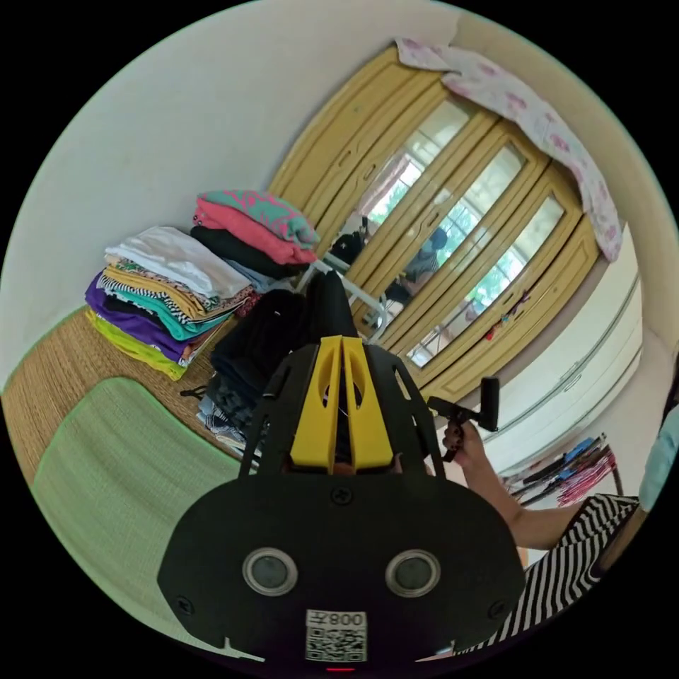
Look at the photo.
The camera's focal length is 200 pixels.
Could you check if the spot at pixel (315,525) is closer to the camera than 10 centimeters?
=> Yes.
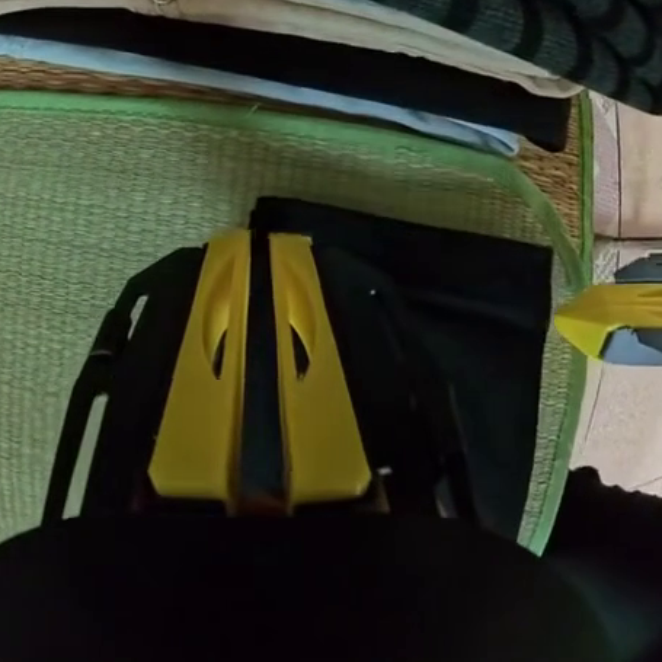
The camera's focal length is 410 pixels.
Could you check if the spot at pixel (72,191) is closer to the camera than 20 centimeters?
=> Yes.
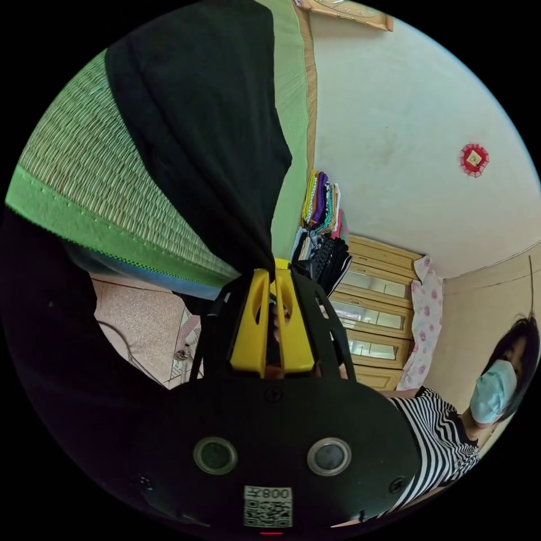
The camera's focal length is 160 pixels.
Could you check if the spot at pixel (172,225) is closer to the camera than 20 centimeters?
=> Yes.
